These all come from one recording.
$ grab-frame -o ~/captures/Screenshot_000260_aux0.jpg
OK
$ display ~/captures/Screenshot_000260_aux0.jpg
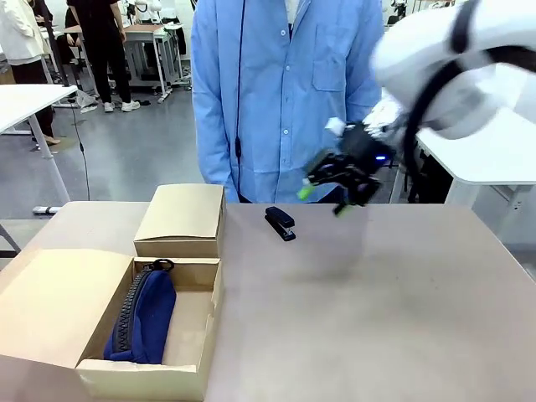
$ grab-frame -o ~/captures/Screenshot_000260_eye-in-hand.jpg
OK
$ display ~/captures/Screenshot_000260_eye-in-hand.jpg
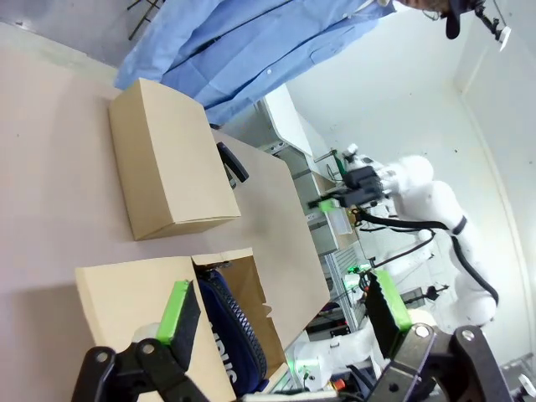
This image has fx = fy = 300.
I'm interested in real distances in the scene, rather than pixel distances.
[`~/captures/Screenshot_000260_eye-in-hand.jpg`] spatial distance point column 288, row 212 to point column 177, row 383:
99.9 centimeters
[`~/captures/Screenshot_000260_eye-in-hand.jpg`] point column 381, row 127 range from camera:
337.7 centimeters
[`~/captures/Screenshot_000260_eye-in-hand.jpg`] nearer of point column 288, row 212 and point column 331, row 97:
Point column 288, row 212
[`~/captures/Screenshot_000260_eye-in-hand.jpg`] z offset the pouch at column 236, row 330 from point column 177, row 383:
32.3 centimeters
